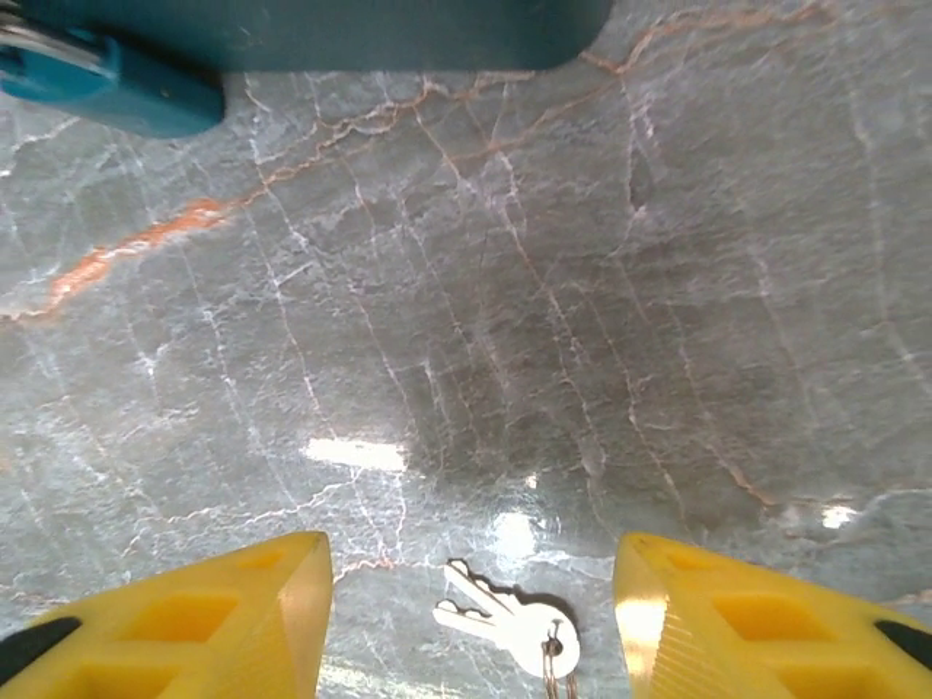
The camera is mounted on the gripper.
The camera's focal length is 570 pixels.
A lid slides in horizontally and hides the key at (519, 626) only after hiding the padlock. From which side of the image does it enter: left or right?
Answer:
Left.
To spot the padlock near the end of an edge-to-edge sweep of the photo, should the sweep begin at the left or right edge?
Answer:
Right.
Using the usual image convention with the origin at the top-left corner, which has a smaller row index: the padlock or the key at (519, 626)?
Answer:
The padlock.
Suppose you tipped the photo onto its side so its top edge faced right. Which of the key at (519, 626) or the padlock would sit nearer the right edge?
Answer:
The padlock.
